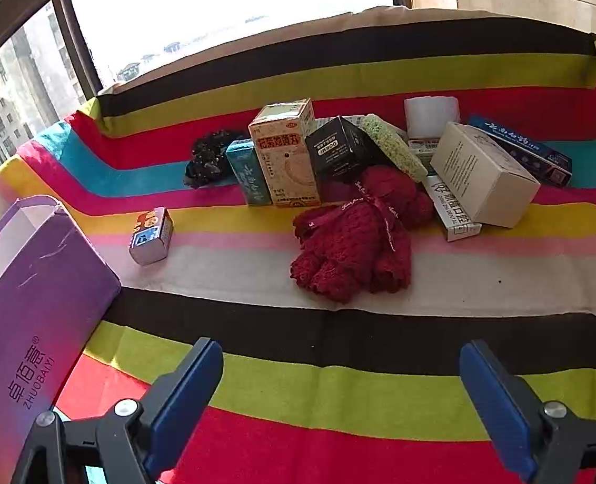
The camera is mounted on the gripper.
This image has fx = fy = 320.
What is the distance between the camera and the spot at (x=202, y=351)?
104 millimetres

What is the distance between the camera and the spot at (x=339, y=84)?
349 millimetres

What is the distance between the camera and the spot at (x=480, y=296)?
203 millimetres

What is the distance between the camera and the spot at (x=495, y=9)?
358 millimetres

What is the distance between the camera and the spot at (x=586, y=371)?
133 millimetres

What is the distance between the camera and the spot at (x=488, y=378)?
78 millimetres

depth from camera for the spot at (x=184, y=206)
399 millimetres

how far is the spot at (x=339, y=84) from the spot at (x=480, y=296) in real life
281 millimetres

